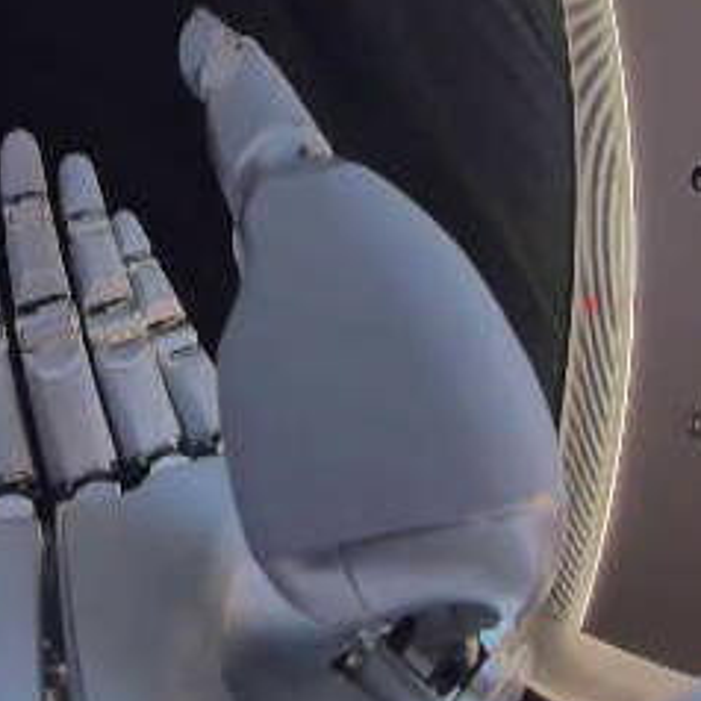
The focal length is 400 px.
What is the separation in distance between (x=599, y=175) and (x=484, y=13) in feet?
2.526

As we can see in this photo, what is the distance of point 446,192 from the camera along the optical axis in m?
0.926

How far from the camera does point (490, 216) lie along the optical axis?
105.9 centimetres

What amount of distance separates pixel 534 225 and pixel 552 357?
15.88 inches

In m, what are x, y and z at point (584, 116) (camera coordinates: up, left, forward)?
(0.700, -1.023, 1.422)

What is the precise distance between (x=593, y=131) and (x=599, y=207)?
25.7 cm

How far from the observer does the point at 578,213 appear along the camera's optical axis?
144.9 centimetres

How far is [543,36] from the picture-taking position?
1285mm

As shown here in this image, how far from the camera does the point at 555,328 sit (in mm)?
1398

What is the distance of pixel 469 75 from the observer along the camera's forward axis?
967 millimetres

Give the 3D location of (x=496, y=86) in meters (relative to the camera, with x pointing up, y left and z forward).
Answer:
(0.597, -0.468, 1.056)

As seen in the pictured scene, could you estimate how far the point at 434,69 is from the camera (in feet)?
2.862

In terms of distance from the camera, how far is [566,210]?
1413mm

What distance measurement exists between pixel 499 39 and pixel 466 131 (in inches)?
14.63

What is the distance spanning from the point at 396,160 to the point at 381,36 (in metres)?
0.227

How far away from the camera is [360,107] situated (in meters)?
0.735

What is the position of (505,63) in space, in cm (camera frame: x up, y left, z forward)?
(68.5, -52.9, 108.9)

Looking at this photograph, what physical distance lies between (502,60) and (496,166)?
0.994ft
